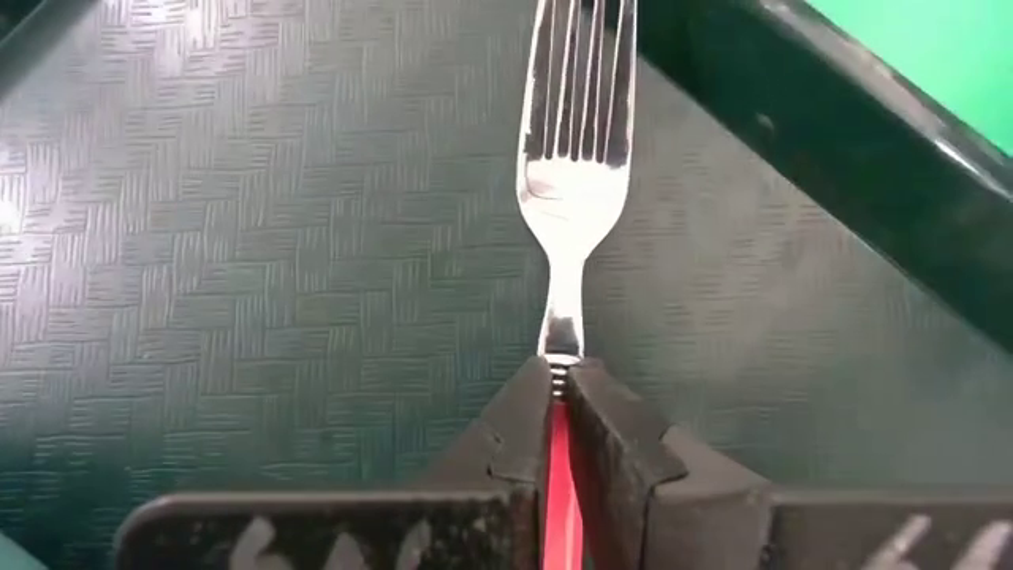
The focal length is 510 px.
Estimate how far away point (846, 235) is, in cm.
12.7
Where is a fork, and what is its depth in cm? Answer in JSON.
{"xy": [575, 119], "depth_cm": 12.4}
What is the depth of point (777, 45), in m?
0.12
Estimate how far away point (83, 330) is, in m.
0.13
